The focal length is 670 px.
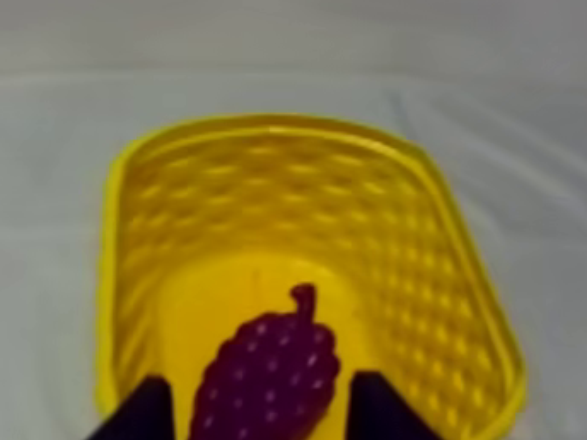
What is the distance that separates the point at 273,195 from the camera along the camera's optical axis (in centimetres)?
41.1

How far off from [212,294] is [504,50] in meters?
0.405

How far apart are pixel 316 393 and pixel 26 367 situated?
0.552 feet

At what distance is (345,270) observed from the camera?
43.0cm

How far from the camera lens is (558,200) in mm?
527

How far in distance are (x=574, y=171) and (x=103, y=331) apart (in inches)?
17.96

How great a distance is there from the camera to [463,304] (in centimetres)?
33.0

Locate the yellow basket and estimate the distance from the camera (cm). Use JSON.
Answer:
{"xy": [449, 229], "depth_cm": 34.9}

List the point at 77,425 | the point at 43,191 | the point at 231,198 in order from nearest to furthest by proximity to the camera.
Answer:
the point at 77,425, the point at 231,198, the point at 43,191

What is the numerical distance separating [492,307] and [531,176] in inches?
10.76

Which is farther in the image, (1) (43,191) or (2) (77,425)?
(1) (43,191)

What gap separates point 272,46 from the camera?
0.585m

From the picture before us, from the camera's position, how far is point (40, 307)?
1.264 feet

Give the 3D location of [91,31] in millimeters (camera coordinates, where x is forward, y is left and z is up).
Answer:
(544, 176, 165)

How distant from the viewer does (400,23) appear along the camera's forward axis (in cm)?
59.2

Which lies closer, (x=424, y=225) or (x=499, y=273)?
(x=424, y=225)

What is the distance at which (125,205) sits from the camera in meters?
0.333

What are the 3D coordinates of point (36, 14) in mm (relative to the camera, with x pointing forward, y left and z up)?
(522, 220, 179)
